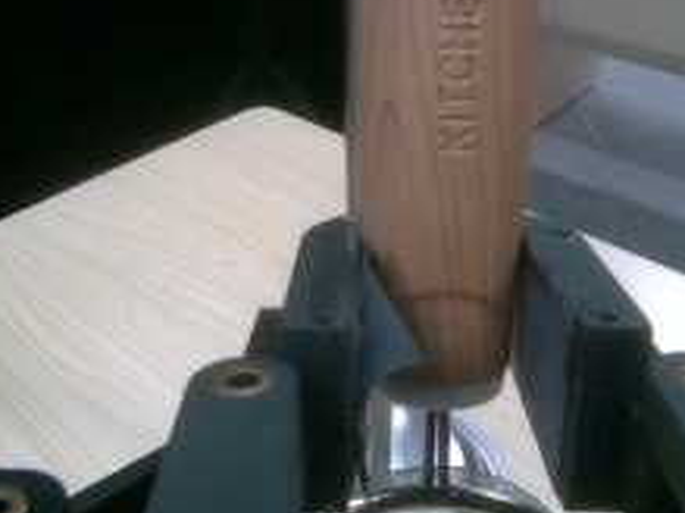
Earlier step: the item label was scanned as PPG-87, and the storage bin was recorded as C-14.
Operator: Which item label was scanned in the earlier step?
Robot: Item label PPG-87
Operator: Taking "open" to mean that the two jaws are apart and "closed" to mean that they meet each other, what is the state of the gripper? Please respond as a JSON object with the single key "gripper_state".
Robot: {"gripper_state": "open"}
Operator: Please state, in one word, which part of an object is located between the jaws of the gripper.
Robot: Handle
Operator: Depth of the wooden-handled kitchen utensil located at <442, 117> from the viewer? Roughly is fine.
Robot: Roughly 9 centimeters.
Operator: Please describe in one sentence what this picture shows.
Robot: The picture shows a dark two-jawed gripper around the wooden handle of an implement with shiny metal parts, above a light wood-grain surface.
